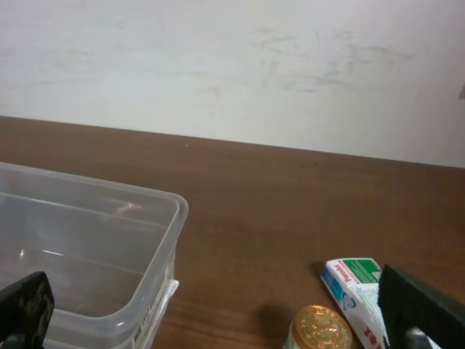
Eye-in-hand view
**If the gold-capped jar gets towed away from the middle of the image, which side goes last, left or right? Return JSON.**
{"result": "left"}

**Sweeping right in the camera image, does the gripper travel away from or toward the gold-capped jar? Return JSON.**
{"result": "toward"}

